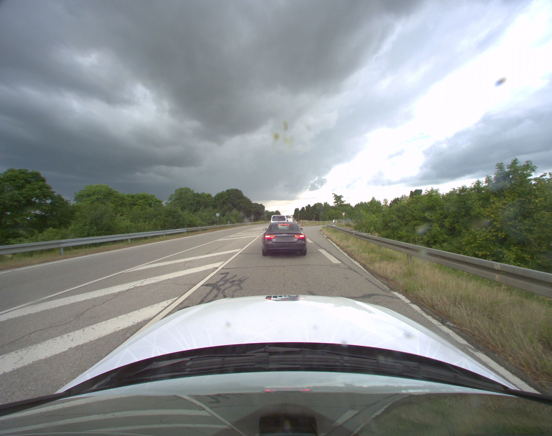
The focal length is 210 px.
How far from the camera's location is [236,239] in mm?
15612

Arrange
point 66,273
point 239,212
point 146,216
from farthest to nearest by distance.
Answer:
point 239,212
point 146,216
point 66,273

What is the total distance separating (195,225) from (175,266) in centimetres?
2096

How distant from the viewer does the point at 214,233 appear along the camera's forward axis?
24.1 metres

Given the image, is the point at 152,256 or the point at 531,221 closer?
the point at 152,256

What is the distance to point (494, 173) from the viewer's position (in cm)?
1427

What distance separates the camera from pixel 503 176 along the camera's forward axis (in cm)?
1389

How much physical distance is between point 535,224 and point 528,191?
12.1 feet

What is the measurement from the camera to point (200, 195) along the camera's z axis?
6129 cm

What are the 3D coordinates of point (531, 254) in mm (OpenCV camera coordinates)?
(13186, 1935, 10808)

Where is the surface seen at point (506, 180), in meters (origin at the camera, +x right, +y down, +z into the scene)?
(15.02, -2.39, 13.69)

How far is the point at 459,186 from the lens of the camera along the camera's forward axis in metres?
16.8

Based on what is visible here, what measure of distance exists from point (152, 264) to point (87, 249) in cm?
633

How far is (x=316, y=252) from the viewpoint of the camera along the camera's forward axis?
9.06 metres

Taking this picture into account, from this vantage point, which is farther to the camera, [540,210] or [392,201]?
[392,201]

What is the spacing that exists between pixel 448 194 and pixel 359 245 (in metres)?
17.8

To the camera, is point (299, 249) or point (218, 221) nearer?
point (299, 249)

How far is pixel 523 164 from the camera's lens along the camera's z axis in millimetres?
13444

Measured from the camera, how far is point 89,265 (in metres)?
7.15

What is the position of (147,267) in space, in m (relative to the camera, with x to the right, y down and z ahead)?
(-4.30, 1.61, 6.70)

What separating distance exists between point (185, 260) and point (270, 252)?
3.24 m

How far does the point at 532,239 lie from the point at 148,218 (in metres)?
26.7

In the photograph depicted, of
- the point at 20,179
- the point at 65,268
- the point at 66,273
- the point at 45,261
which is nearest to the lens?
the point at 66,273
